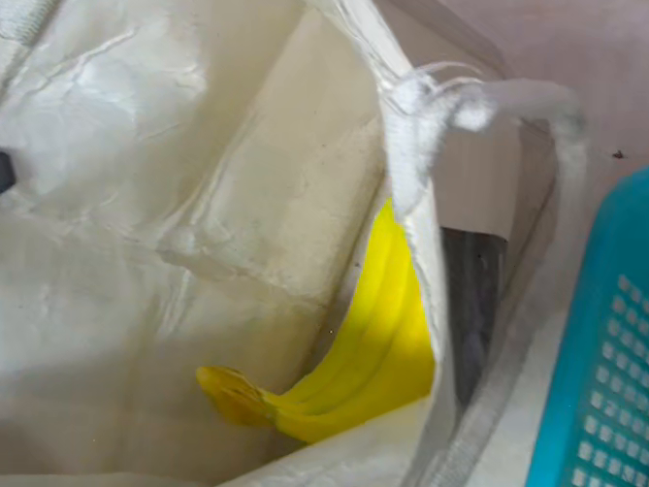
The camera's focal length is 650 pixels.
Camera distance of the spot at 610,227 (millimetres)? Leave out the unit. 287
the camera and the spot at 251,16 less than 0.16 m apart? No.
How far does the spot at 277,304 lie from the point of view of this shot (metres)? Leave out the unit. 0.461
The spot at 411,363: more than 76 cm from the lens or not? No.
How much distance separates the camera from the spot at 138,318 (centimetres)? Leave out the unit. 39.7
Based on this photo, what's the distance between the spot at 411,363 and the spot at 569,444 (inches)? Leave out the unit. 5.6
